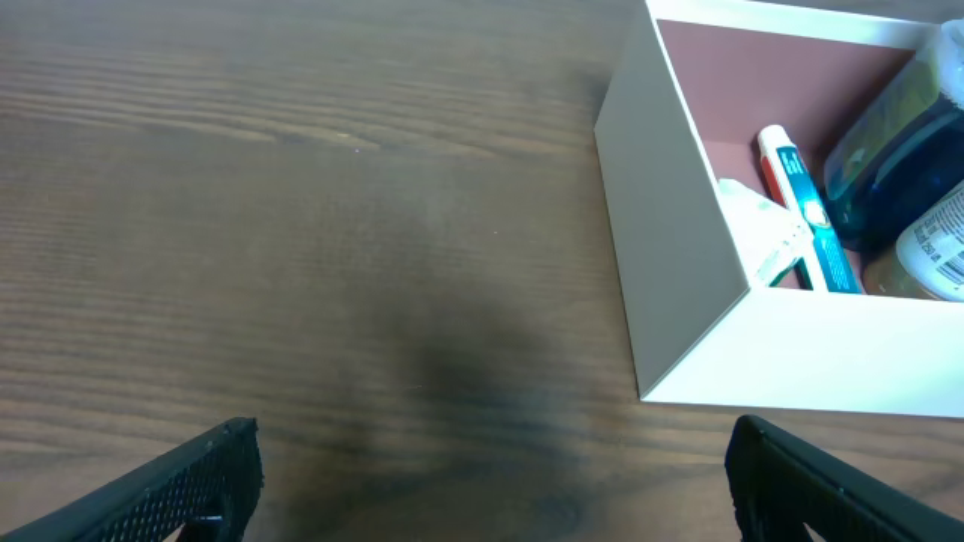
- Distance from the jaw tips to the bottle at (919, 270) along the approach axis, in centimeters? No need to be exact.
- 14 centimeters
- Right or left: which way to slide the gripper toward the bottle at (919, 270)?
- right
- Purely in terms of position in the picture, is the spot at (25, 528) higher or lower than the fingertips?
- lower
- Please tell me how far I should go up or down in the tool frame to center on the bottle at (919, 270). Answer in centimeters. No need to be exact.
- 3 centimeters down
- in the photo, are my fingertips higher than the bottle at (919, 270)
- no
